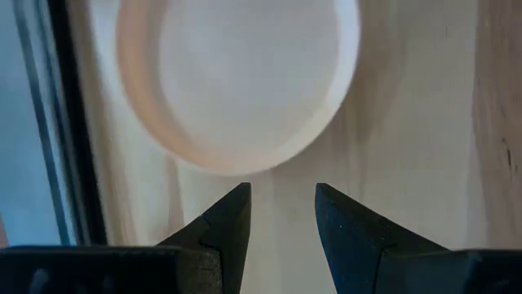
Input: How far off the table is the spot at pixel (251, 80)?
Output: 0.0cm
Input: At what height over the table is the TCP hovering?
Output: 9.8cm
